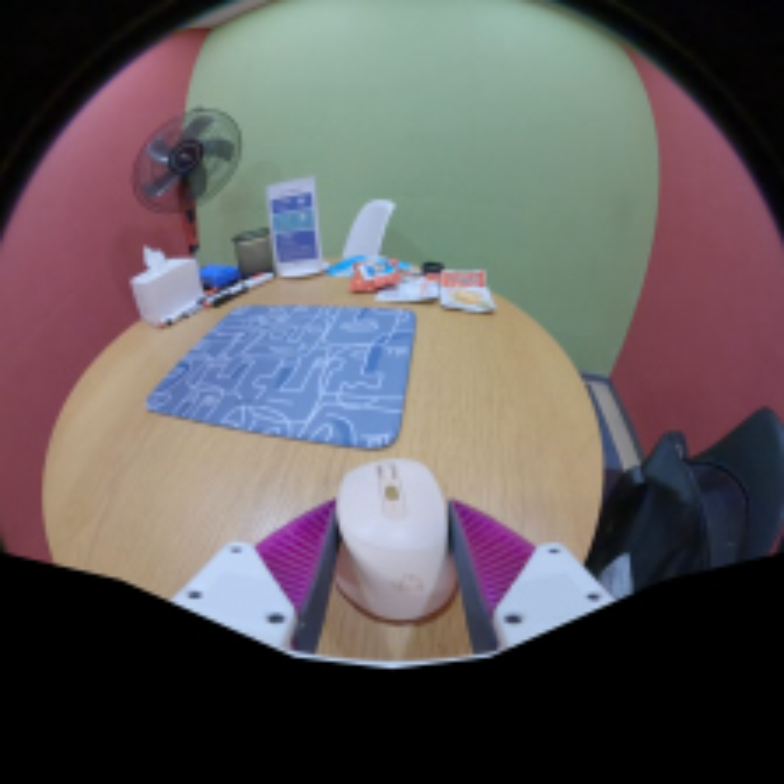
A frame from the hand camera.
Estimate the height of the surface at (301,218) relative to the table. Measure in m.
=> It's 0.119 meters up.
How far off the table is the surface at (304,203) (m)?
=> Its height is 0.149 meters.
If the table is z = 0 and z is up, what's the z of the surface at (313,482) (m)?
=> It's 0.000 meters up.
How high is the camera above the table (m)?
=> The camera is at 0.196 meters.
